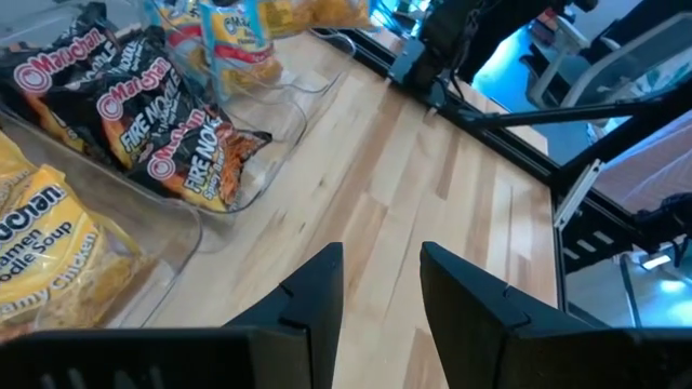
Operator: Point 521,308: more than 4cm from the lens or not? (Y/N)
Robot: Y
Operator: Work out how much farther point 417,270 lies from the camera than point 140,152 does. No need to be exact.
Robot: 14cm
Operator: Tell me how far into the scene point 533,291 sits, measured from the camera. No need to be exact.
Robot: 56cm
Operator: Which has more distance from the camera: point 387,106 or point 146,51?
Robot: Point 387,106
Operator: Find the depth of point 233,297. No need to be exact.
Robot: 36cm
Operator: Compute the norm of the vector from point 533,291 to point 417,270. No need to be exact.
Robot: 22cm
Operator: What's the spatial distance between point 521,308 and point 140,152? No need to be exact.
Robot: 37cm
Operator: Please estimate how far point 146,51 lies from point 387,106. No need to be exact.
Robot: 43cm
